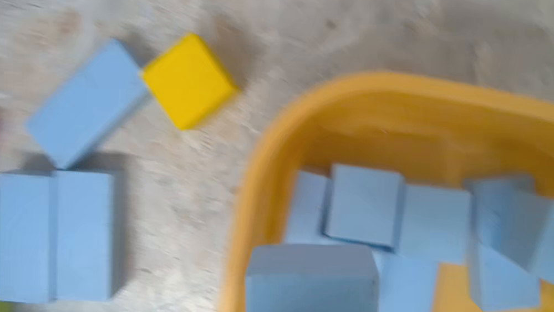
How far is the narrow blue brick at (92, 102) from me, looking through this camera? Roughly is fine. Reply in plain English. Relative to the camera, the narrow blue brick at (92, 102) sits at a depth of 7 in.
